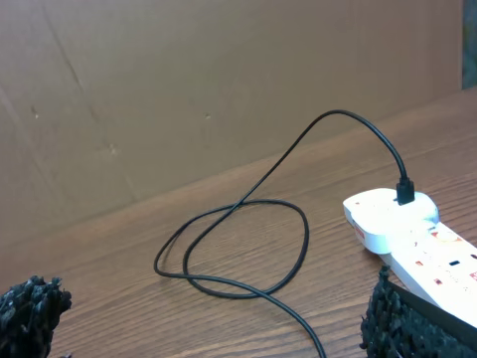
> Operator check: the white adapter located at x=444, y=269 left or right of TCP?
right
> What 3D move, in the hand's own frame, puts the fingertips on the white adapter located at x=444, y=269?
0.185 m right, 0.105 m down, 0.134 m forward
